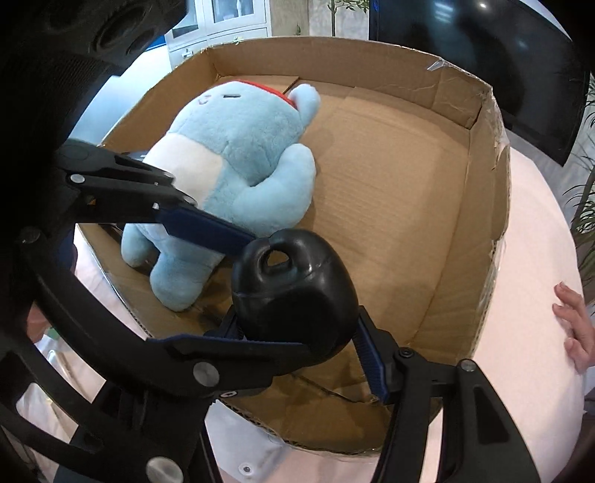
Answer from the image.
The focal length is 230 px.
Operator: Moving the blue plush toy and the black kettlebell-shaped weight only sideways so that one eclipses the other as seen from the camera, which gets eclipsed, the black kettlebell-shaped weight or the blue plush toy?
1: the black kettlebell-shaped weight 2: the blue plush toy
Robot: 2: the blue plush toy
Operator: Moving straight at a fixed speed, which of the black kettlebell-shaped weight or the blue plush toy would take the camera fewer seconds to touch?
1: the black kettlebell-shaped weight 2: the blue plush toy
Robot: 1: the black kettlebell-shaped weight
